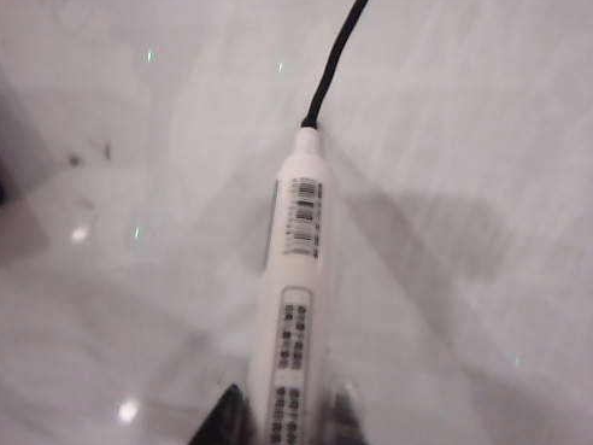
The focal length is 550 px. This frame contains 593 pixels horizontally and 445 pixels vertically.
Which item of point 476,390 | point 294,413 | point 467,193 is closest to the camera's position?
point 294,413

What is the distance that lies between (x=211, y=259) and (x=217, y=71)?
0.212ft

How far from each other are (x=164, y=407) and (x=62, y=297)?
0.06 m

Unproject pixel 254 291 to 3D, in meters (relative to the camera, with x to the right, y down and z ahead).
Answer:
(-0.014, 0.024, 0.191)

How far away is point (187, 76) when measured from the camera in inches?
6.48

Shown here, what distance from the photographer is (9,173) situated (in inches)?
7.96

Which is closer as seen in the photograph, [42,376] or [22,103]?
[22,103]

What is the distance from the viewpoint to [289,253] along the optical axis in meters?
0.12

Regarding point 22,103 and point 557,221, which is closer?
point 557,221

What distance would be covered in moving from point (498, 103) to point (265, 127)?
0.07 meters

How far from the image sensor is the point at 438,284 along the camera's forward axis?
0.551 feet

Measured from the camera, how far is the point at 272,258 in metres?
0.12

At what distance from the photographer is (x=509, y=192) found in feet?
0.49

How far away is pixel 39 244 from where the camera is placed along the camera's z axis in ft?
0.70

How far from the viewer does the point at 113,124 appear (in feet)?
0.59

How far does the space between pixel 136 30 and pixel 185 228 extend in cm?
6.5

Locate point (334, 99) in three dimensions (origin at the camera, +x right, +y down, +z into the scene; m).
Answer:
(0.011, -0.035, 0.153)
